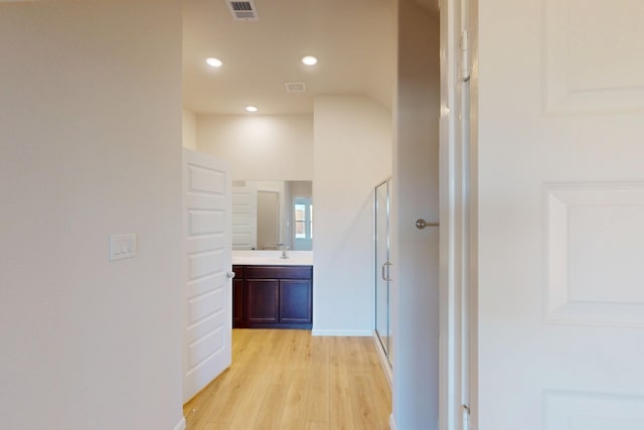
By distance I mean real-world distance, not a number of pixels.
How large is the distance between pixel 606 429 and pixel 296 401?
2099 millimetres

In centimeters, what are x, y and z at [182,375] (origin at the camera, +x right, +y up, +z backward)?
(-97, -112, -220)

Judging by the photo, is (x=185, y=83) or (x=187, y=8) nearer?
(x=187, y=8)

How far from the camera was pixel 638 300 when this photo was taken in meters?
0.58

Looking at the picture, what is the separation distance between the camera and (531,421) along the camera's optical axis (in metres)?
0.60

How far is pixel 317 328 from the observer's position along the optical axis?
11.9 ft

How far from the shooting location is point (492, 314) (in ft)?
2.02

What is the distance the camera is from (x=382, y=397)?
2365mm

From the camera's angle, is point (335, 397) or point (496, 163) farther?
point (335, 397)

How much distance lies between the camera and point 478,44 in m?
0.63

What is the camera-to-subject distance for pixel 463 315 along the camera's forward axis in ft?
2.25

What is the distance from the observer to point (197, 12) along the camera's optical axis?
2182 millimetres

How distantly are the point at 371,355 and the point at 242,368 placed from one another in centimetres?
124

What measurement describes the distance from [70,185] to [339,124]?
2.89 meters

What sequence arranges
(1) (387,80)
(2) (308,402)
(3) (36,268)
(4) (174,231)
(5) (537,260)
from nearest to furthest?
(5) (537,260)
(3) (36,268)
(4) (174,231)
(2) (308,402)
(1) (387,80)

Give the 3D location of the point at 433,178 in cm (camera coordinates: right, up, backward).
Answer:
(64, 21, -181)

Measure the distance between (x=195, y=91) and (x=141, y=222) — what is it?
2.39 m

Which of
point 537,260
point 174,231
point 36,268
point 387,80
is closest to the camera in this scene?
point 537,260

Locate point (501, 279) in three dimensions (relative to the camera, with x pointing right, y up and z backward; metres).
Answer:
(0.35, -0.13, -0.61)

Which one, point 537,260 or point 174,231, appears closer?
point 537,260

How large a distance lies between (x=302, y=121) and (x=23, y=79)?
342 centimetres

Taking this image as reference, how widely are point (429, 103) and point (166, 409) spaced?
7.59ft

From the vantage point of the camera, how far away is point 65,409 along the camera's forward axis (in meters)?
1.16
